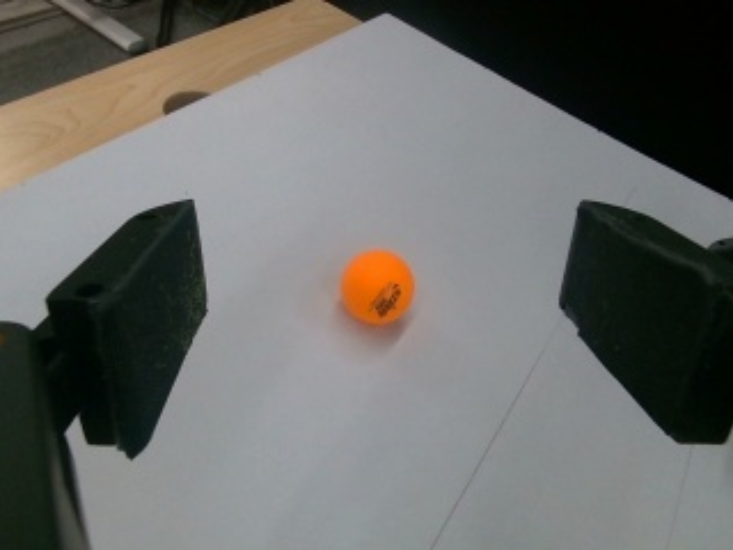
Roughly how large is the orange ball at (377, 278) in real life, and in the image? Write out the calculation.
Actual span ~ 3.8 cm
Edge pixels: (377, 250), (377, 324)
Apparent span = 324 - 250 = 74 px
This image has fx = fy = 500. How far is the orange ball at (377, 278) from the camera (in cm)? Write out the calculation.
Depth = focal length * actual span / apparent span = 500 * 3.8 / 74 = 25.7 cm
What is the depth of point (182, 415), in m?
0.228
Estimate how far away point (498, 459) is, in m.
0.246
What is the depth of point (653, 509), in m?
0.247
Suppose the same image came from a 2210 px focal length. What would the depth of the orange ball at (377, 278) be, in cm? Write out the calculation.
Depth = focal length * actual span / apparent span = 2210 * 3.8 / 74 = 113.5 cm
